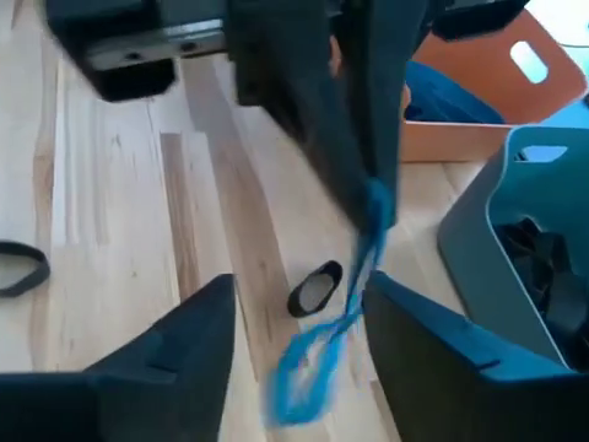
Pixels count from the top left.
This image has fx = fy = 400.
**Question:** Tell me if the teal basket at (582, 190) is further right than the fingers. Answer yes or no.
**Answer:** yes

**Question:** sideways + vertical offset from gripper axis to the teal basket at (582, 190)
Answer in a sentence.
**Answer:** To line the gripper up with the teal basket at (582, 190) in its own frame, it should move 30.4 cm right and 5.4 cm down.

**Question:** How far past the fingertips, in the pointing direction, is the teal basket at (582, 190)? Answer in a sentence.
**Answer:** In the gripper's forward direction, the gap from the tips to the teal basket at (582, 190) measures 28.4 cm.

